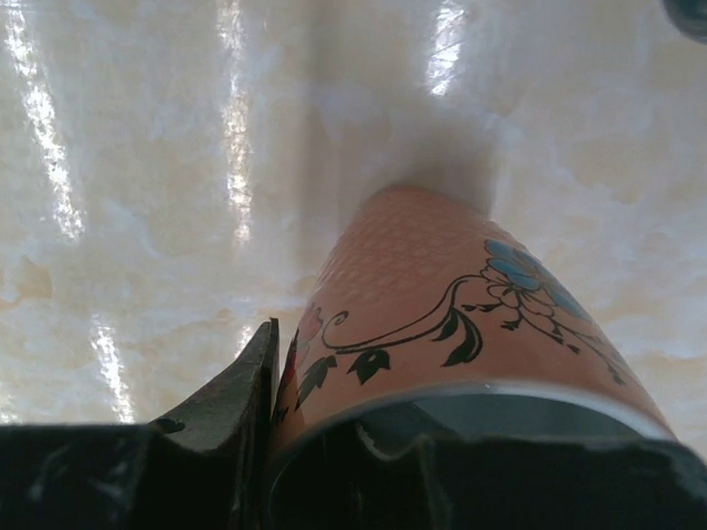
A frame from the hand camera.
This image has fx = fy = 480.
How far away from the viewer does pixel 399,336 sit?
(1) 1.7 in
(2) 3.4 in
2
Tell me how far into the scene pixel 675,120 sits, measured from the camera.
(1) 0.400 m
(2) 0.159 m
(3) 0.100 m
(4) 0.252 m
2
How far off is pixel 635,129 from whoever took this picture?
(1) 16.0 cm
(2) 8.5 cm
1
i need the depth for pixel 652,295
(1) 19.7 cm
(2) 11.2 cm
1
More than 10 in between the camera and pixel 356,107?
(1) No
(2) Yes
1
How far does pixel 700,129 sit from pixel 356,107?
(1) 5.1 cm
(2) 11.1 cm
2
